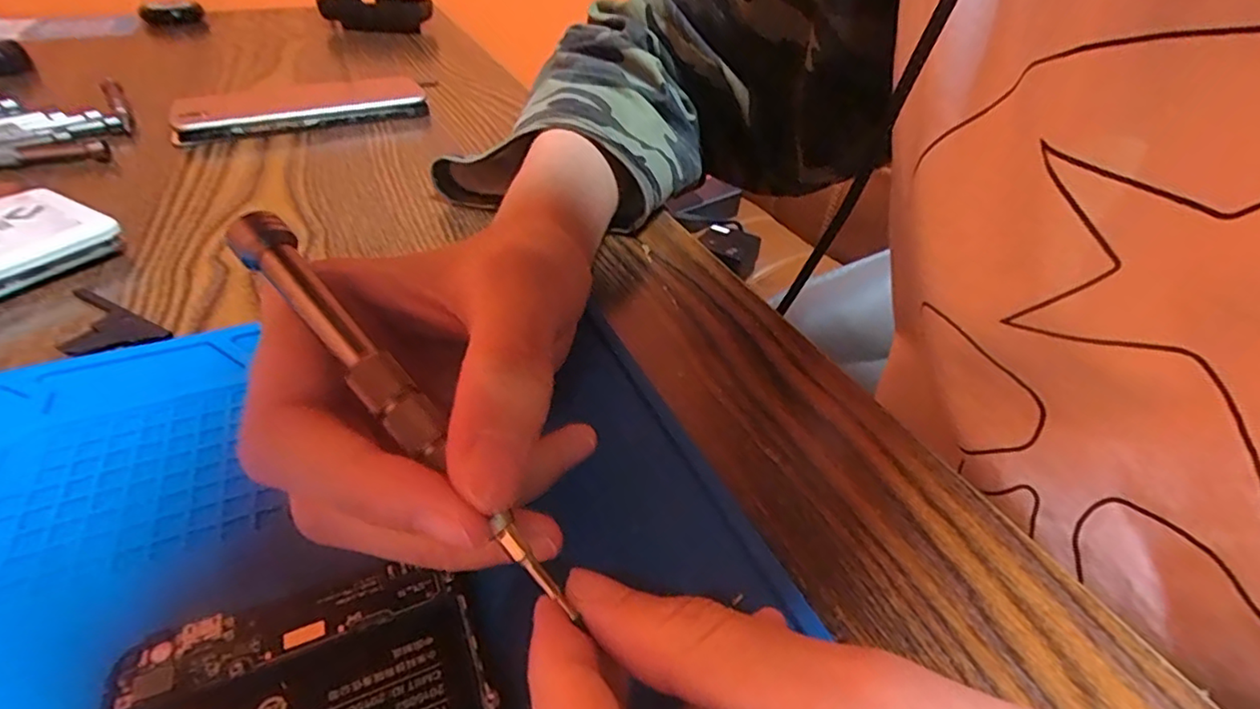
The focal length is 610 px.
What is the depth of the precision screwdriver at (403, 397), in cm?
12.1
